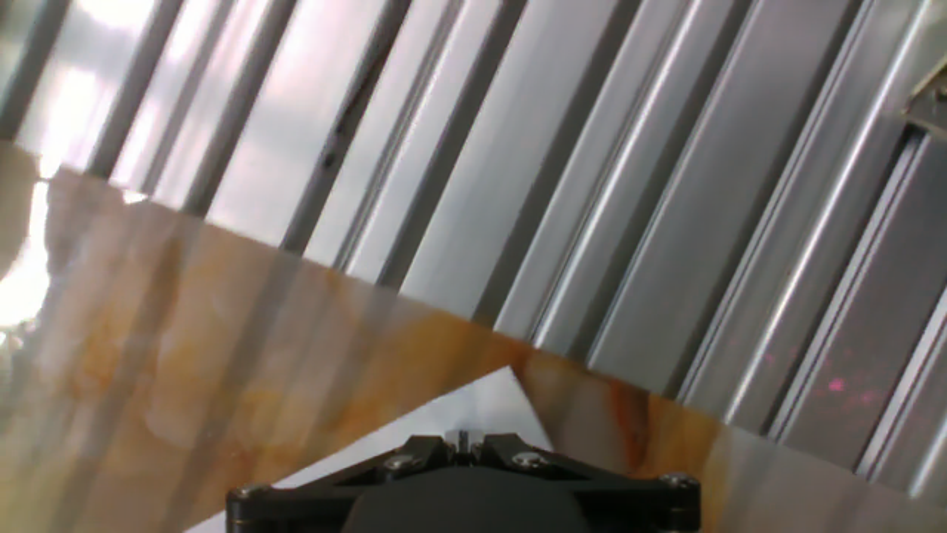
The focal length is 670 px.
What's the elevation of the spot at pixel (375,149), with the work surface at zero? 0.0cm
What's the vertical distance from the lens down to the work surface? 25.8cm
